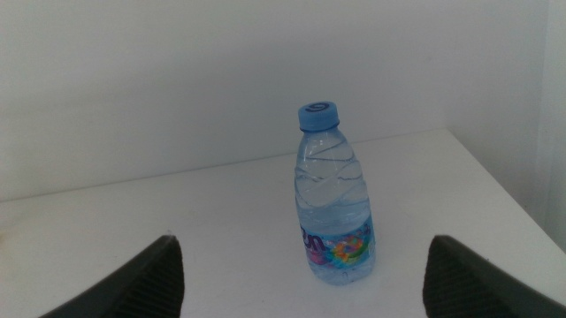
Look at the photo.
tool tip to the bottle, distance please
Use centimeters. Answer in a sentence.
Right now, the bottle is 21.6 cm from the gripper tips.
